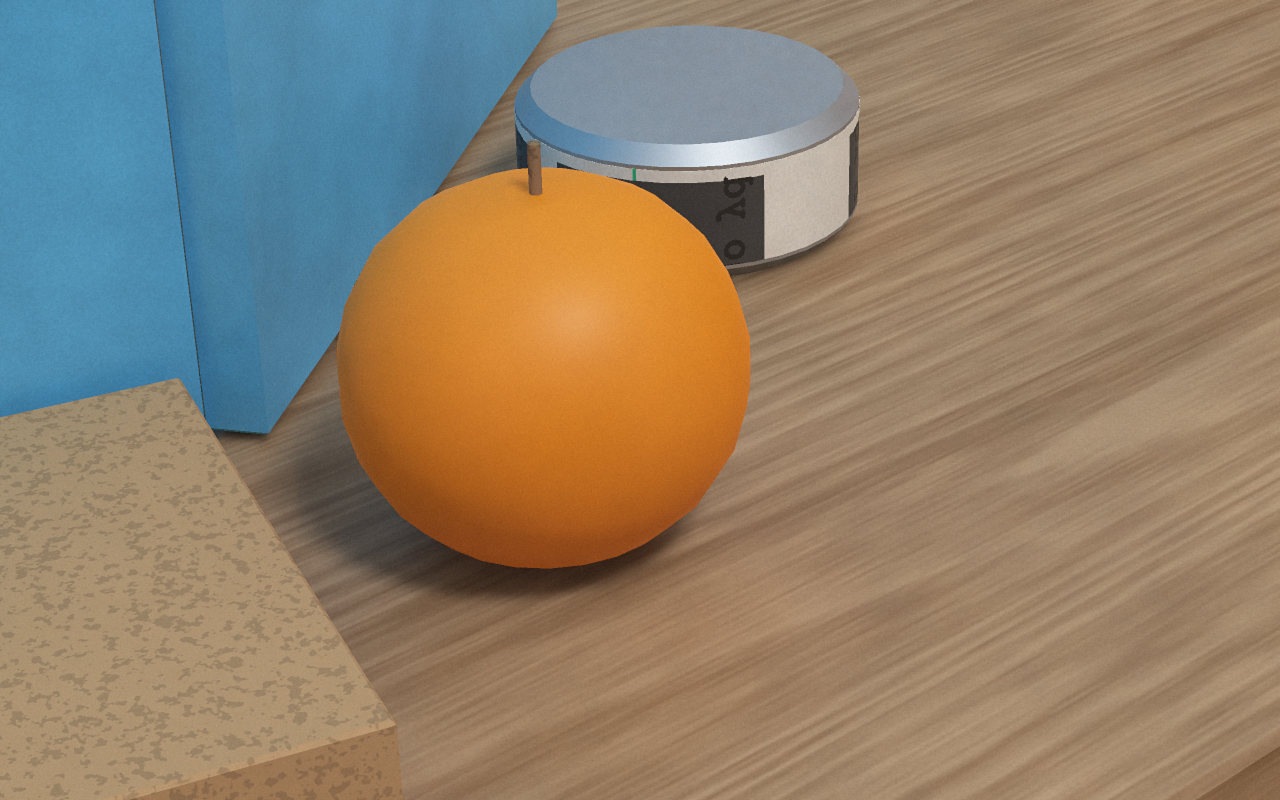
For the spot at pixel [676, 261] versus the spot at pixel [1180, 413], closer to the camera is the spot at pixel [676, 261].
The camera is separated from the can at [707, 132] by 0.61 meters.
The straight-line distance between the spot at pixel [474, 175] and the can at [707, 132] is 0.09 meters.
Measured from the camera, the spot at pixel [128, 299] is 0.53 meters away.
